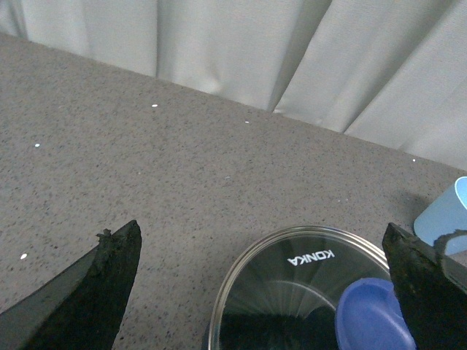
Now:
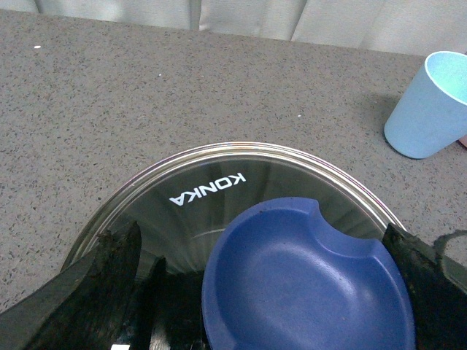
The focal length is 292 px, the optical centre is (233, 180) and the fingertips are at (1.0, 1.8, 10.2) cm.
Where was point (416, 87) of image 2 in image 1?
[446, 201]
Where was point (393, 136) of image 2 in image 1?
[421, 232]
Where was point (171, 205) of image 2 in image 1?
[288, 264]
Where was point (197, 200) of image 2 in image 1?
[305, 264]
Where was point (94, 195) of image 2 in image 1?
[190, 234]
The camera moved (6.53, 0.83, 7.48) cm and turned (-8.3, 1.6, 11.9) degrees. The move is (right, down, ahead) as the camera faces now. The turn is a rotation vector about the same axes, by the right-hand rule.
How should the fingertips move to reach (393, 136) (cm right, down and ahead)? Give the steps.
In image 1: (421, 232)
Lens distortion: small, but the shift is too small to rely on once the turn is undone
Estimated depth ≈ 29.8 cm
Right of the camera ≈ 16.5 cm
Down from the camera ≈ -4.5 cm
From the fingertips = (right, down, depth) − fingertips = (16.5, -4.5, 29.8) − (1.0, 1.8, 10.2) = (15.5, -6.3, 19.6) cm
Between the fingers? no
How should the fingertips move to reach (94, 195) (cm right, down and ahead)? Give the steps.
In image 1: (190, 234)
Lens distortion: small
Without the rotation = (190, 234) rotated by (8.3, -1.6, -11.9) degrees = (190, 200)
Parallax in x = 190 − 94 = 96 px
Pixels from centre = 190 − 233 = -43 px
Depth = (focal length × move right − pixels from centre × move ahead) / parallax = (292 × 6.53 − (-43) × 7.48) / 96 = (1906.76 − (-321.64)) / 96 = 2228.4 / 96 = 23.2 cm
Right of the camera = (x − centre x) × depth / focal length = (94 − 233) × 23.2 / 292 = -11.0 cm
Down from the camera = (y − centre y) × depth / focal length = (195 − 180) × 23.2 / 292 = 1.2 cm
From the fingertips = (right, down, depth) − fingertips = (-11.0, 1.2, 23.2) − (1.0, 1.8, 10.2) = (-12.0, -0.6, 13.0) cm
Between the fingers? no
